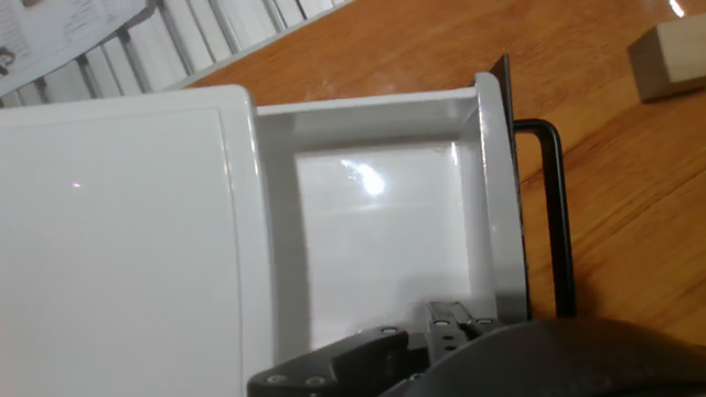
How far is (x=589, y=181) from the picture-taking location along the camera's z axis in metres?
0.425

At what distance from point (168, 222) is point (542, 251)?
1.019ft

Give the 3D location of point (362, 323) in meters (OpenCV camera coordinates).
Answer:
(0.002, 0.081, 0.327)

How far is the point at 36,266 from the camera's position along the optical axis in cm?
24.3

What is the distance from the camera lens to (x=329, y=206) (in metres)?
0.331

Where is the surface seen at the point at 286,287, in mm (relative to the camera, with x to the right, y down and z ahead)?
(-48, 57, 325)

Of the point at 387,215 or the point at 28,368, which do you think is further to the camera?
the point at 387,215

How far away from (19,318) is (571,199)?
0.395 metres

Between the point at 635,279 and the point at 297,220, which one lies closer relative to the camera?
the point at 297,220

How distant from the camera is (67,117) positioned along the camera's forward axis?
246 millimetres

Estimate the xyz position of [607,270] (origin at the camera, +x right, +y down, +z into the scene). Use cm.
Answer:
(20.8, 5.9, 42.1)

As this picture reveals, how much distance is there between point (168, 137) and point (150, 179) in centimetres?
2.2

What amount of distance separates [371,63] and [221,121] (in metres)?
0.230

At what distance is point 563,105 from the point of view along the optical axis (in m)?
0.428

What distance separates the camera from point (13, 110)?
249mm

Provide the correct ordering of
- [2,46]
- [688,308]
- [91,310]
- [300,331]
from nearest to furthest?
[91,310] → [300,331] → [688,308] → [2,46]

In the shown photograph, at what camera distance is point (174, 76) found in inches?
18.02

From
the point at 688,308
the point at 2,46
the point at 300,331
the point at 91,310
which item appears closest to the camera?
the point at 91,310

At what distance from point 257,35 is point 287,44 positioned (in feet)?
0.096

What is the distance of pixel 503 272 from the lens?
0.796ft

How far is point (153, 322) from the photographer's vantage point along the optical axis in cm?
23.8

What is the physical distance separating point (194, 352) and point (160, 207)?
71 millimetres

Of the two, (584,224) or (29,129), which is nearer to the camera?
(29,129)
